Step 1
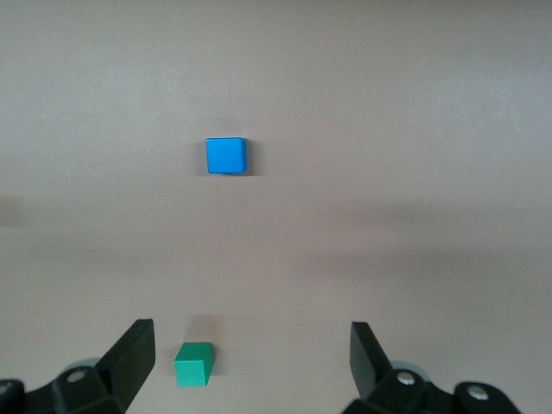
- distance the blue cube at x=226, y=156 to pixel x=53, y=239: 33.6 centimetres
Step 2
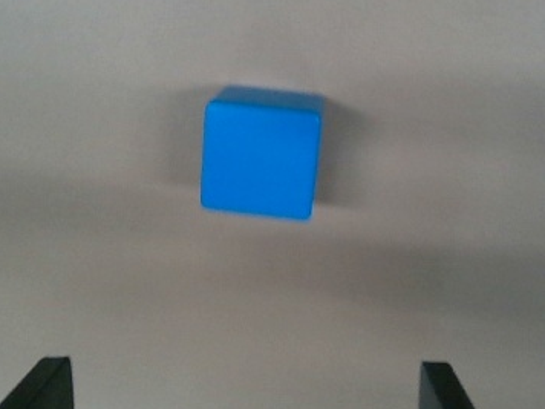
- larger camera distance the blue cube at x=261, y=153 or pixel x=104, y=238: Pixel x=104, y=238
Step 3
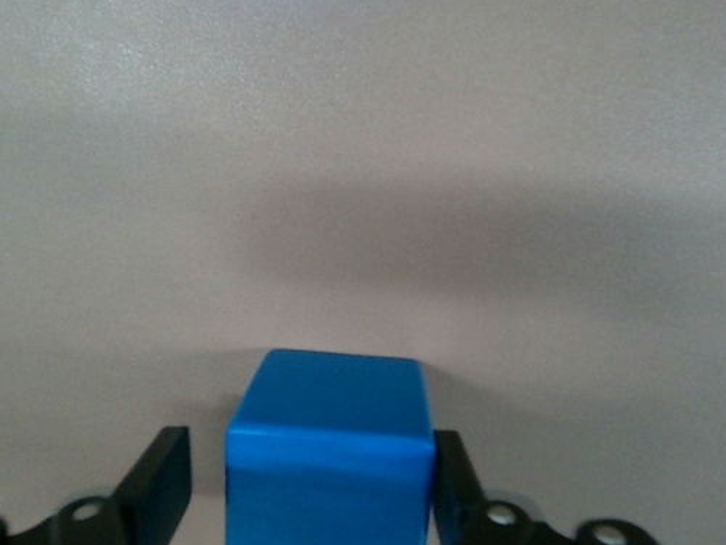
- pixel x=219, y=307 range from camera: 17.3 centimetres
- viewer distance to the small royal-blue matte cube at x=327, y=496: 13.4 centimetres
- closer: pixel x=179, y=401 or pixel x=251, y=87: Pixel x=251, y=87
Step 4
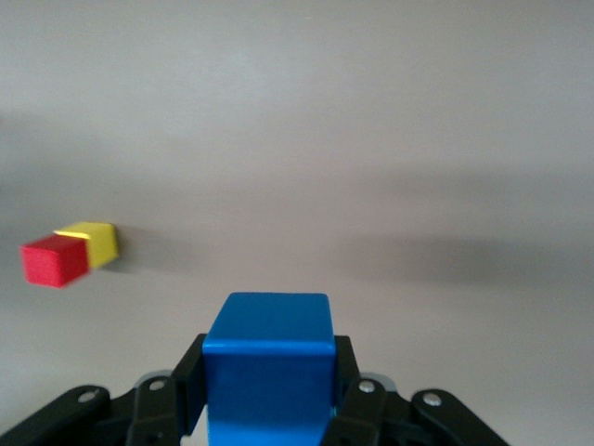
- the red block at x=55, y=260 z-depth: 41.0 centimetres
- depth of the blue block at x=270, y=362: 13.1 centimetres
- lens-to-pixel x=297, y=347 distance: 13.1 centimetres
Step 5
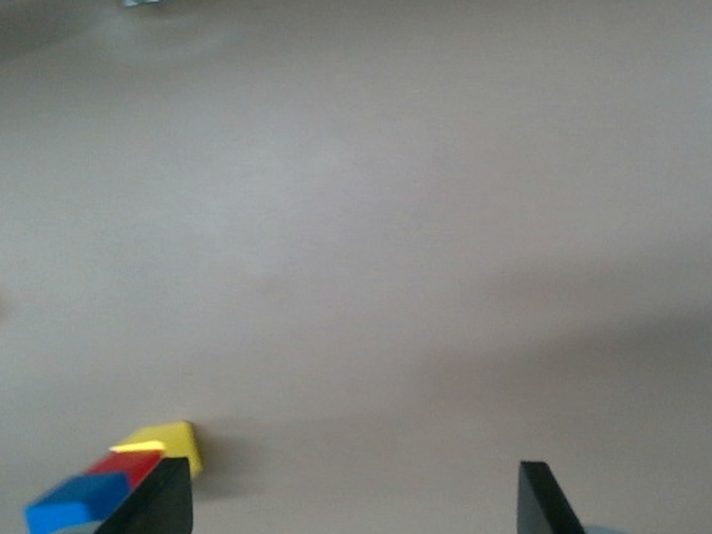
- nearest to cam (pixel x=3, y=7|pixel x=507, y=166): Pixel x=507, y=166
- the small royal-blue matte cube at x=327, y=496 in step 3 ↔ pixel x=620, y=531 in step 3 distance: 6.3 centimetres
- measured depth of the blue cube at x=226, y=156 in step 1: 46.5 centimetres
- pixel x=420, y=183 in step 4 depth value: 41.4 centimetres
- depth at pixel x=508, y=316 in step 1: 55.7 centimetres
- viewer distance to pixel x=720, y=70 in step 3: 15.4 centimetres
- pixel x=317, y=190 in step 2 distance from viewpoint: 31.1 centimetres
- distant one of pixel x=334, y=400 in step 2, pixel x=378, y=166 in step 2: Pixel x=334, y=400 in step 2
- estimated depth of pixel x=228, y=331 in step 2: 34.6 centimetres
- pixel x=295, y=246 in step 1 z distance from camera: 54.1 centimetres
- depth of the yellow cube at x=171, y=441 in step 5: 51.6 centimetres
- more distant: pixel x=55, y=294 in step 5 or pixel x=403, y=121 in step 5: Pixel x=55, y=294 in step 5
